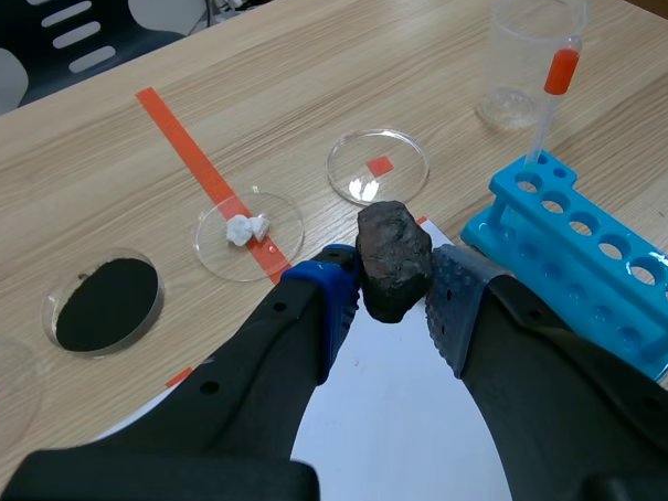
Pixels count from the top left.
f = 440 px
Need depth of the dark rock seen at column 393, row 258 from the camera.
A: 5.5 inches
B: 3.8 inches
A

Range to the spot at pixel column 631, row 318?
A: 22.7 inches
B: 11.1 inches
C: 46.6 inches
B

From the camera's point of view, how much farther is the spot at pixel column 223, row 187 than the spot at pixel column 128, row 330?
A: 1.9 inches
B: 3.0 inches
B

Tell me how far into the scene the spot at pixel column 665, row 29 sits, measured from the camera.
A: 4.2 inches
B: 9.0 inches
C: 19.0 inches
C

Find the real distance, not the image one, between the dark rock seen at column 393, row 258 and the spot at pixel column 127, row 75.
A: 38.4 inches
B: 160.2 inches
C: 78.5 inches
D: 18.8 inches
D

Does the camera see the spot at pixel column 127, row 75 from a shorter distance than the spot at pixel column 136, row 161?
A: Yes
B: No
B

